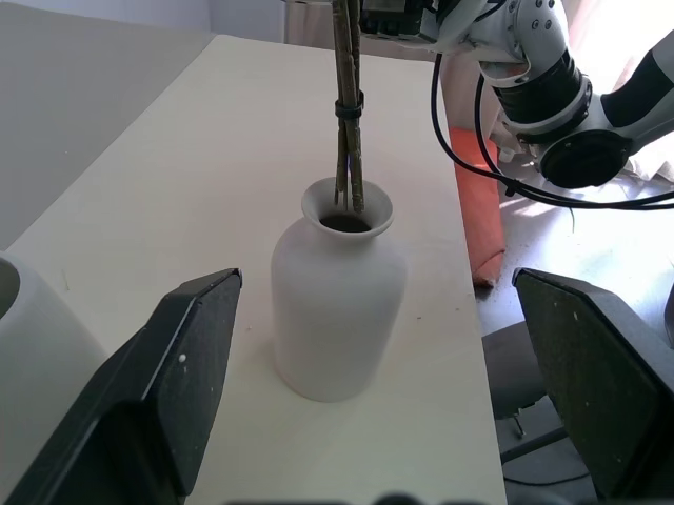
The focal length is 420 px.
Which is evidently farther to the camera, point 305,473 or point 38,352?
point 305,473

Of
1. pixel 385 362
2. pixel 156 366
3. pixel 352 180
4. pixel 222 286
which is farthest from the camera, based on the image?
pixel 385 362

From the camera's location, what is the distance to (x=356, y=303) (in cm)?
20.4

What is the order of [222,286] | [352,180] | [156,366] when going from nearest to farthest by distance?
1. [156,366]
2. [222,286]
3. [352,180]

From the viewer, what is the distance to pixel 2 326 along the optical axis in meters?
0.137

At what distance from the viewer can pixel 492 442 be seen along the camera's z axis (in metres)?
0.259

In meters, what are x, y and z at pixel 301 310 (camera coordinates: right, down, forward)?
(-0.018, 0.029, 0.212)

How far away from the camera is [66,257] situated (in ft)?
1.108

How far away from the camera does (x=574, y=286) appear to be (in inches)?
3.20

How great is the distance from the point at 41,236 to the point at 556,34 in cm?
42.6

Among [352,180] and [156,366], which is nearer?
[156,366]

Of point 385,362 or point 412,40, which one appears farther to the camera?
point 385,362

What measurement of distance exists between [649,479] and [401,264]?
0.527 feet

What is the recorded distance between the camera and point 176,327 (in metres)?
0.069

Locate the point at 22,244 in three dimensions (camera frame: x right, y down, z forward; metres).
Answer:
(-0.263, -0.008, 0.343)

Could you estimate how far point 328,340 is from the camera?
22.1 cm

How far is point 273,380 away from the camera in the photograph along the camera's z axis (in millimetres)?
277

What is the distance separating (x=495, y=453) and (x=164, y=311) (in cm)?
25.0

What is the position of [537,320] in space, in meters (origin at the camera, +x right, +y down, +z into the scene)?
(0.046, 0.015, 0.094)

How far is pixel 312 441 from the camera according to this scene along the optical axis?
252 millimetres

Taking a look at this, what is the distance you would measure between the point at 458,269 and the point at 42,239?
1.182ft

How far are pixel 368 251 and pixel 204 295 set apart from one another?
12.4 cm

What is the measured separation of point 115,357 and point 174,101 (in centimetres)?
55.7
